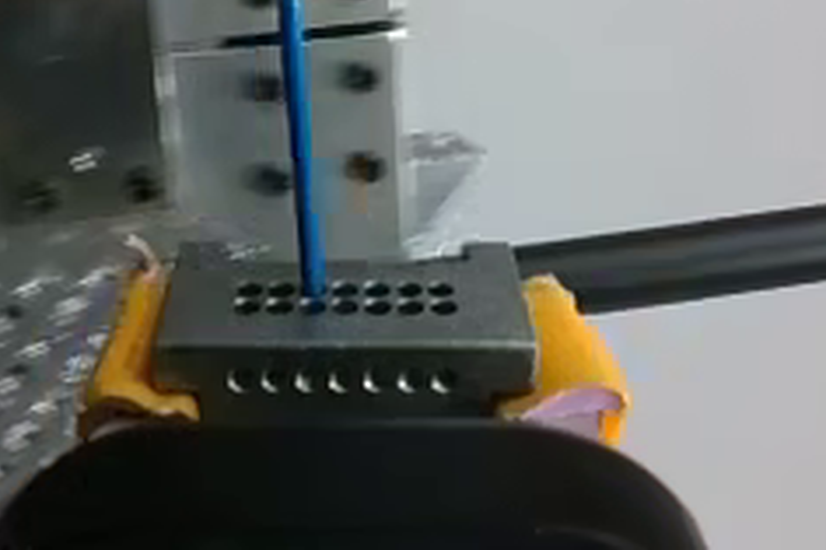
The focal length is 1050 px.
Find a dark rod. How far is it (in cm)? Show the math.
Position in the image: (771, 250)
Edge pixels: (792, 212), (801, 282)
Size in pixels = sqrt((801 - 792)**2 + (282 - 212)**2) = 71 px
Physical size ~ 2.7 cm
Depth = focal length * physical size / size in pixels = 1050 * 2.7 / 71 = 39.9 cm
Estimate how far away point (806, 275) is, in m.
0.409
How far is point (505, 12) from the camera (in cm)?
37.0
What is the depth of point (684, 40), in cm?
38.3
